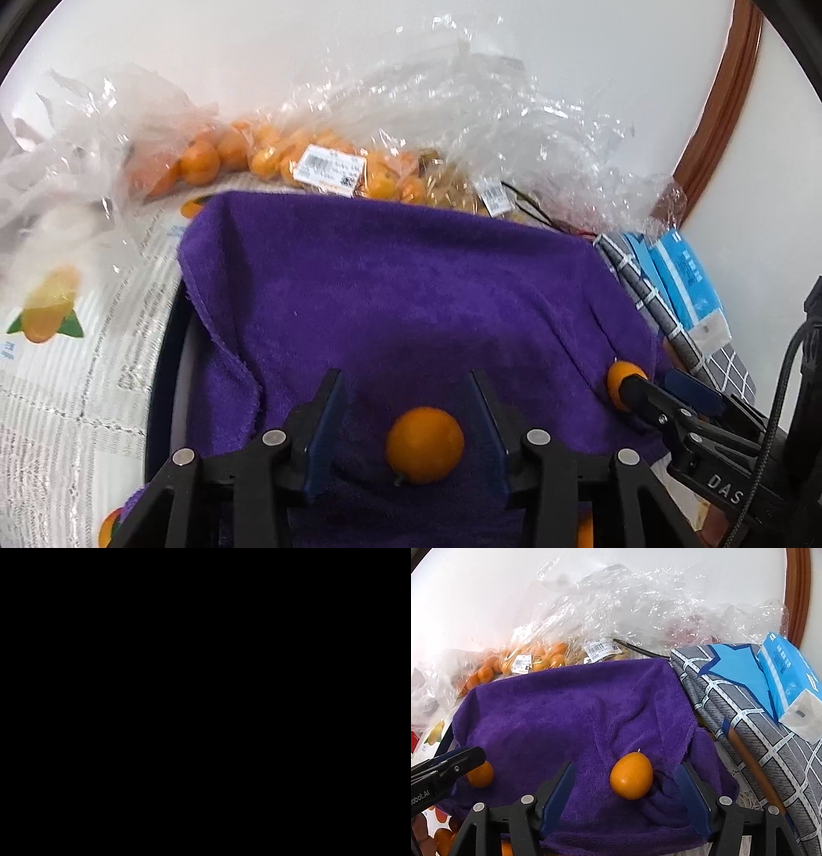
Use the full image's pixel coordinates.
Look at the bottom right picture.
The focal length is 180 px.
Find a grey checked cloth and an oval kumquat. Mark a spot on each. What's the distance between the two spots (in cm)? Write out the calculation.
Grey checked cloth: at (768, 741), depth ≈ 11.0 cm
Oval kumquat: at (632, 776), depth ≈ 12.2 cm
Offset across the image ≈ 11.3 cm
Depth offset = 12.2 - 11.0 = 1.2 cm
Total distance = sqrt(offset across the image^2 + depth offset^2) = sqrt(11.3^2 + 1.2^2) = 11.4 cm
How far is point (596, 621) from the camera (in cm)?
28.6
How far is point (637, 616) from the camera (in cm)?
29.0
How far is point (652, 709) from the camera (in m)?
0.202
